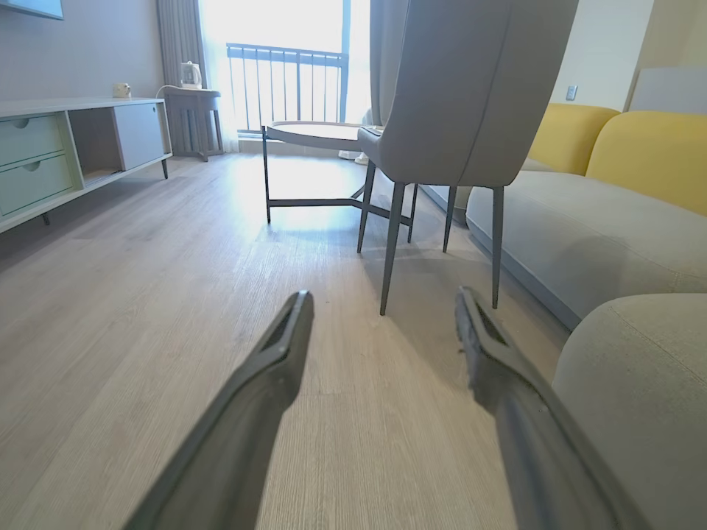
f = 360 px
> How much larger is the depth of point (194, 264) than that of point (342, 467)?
The gap is 80 cm.
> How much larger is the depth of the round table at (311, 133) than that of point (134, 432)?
The gap is 81 cm.
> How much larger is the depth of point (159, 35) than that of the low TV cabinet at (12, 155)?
The gap is 210 cm.
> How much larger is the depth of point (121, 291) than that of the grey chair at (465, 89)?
The gap is 45 cm.
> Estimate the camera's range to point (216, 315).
117 cm from the camera.
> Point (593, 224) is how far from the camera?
I'd say 98 cm.
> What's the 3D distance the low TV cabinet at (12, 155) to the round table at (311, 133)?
I get 108 cm.
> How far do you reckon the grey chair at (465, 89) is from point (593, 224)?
Looks like 55 cm.
